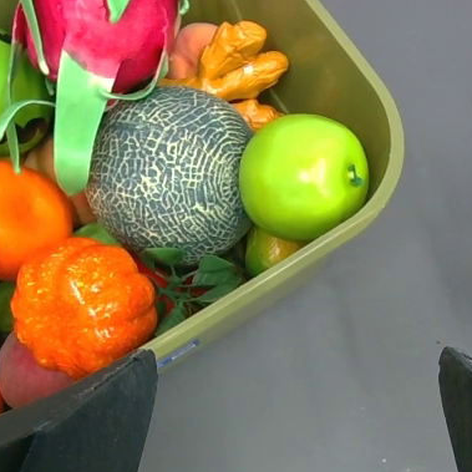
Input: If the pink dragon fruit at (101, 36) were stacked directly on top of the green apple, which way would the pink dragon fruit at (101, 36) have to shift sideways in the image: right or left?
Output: right
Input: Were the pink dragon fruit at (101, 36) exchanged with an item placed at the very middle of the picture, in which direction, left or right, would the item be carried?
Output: left
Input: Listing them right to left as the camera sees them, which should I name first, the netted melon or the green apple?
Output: the green apple
